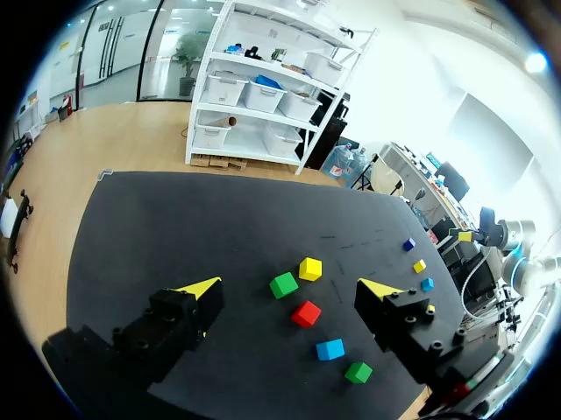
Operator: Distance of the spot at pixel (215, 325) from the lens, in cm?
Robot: around 20.8 cm
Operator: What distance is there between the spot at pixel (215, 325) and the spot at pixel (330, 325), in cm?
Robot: around 18.9 cm
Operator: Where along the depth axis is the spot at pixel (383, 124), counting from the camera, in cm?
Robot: around 243.2 cm
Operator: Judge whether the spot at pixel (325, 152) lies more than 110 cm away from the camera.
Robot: yes
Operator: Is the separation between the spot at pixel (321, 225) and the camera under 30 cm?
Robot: no
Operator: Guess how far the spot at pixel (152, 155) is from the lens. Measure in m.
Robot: around 1.279 m
